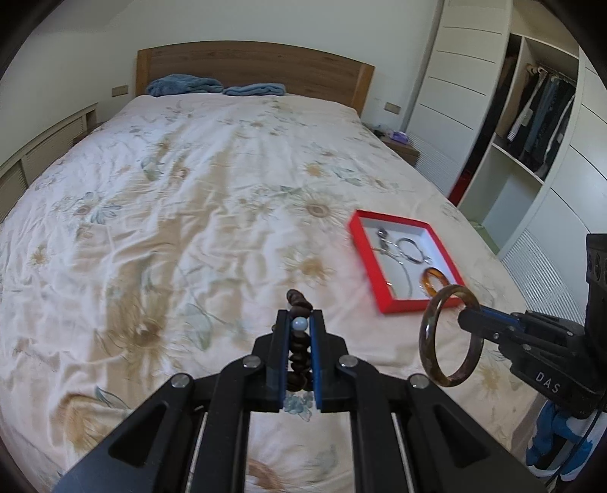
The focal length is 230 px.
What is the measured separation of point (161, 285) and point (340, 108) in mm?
1504

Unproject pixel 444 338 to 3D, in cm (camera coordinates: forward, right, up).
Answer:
(31.0, 23.3, -13.4)

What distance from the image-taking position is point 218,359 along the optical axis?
9.37 inches

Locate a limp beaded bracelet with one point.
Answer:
(300, 352)

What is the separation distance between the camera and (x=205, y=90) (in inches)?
43.09

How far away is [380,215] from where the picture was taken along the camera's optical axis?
0.451m

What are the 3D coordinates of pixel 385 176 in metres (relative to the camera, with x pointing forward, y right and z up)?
(0.710, 0.284, 0.265)

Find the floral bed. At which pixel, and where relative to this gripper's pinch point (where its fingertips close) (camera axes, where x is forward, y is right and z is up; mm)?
[190,189], offset (281, -217, 165)

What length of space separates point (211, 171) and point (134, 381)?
0.447 meters

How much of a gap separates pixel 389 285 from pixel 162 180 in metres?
0.534

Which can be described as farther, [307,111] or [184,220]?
[307,111]

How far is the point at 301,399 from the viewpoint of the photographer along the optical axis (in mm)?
93

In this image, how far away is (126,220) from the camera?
1.109 feet

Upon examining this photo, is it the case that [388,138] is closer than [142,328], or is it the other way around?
[142,328]

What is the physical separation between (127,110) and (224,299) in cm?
144.7

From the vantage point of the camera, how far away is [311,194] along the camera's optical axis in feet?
1.678

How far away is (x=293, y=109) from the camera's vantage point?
1.157m

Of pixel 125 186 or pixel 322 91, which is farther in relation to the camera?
pixel 322 91

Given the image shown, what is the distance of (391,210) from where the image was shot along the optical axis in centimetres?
53.1
